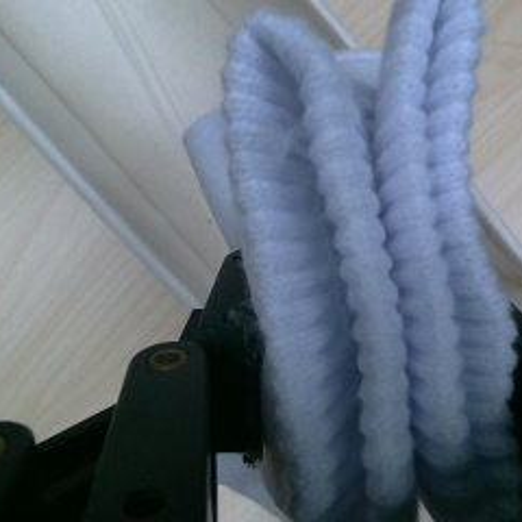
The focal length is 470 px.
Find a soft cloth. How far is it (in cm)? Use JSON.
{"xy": [381, 303], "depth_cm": 7.1}
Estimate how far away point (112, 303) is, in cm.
26.0
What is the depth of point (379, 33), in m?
0.27
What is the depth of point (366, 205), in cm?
7.1
